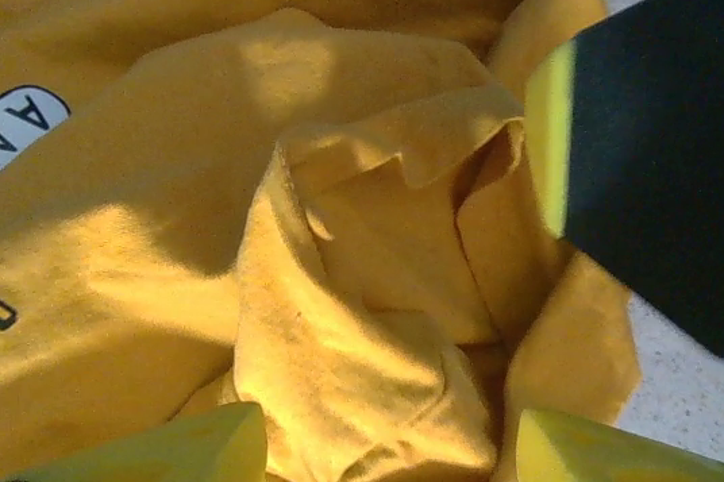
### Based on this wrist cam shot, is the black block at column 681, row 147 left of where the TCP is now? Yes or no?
No.

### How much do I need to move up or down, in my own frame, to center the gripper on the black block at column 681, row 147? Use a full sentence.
Relative to where the jaws point in the wrist view, the black block at column 681, row 147 is 5.1 cm up.

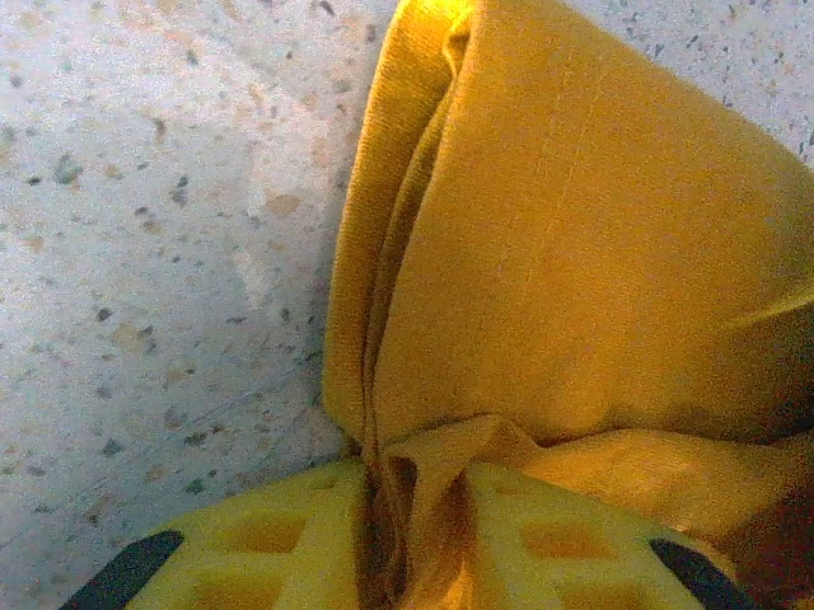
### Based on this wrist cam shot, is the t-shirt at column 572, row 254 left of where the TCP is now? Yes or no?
No.

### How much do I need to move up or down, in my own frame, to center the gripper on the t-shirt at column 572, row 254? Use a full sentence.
Relative to where the jaws point in the wrist view, the t-shirt at column 572, row 254 is 4.3 cm up.

